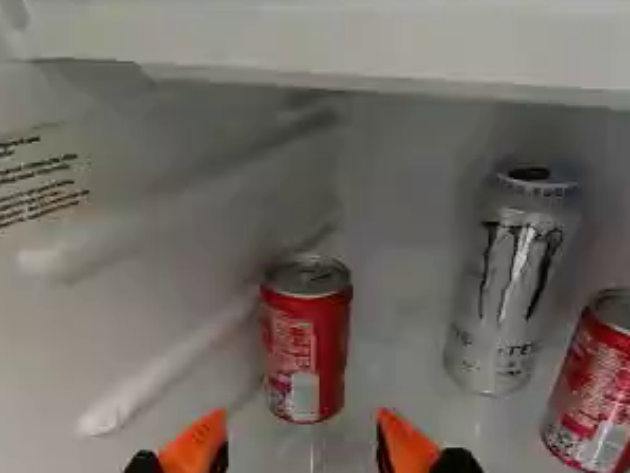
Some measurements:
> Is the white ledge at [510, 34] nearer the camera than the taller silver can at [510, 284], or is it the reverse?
The white ledge
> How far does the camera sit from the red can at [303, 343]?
29.8 cm
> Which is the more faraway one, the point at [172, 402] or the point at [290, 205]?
The point at [290, 205]
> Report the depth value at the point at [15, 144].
17.8 cm
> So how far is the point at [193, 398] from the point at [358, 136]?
23.2 cm
